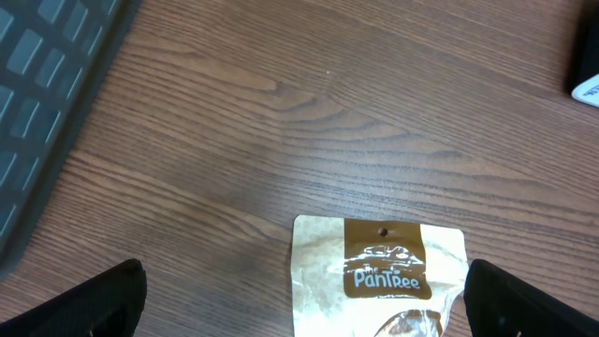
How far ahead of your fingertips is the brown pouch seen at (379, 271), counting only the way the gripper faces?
11.4 centimeters
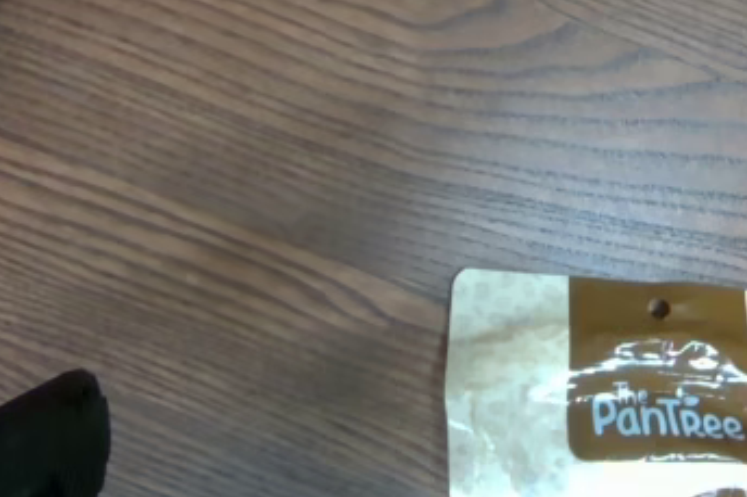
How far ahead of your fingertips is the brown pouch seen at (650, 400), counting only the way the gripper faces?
11.4 centimeters
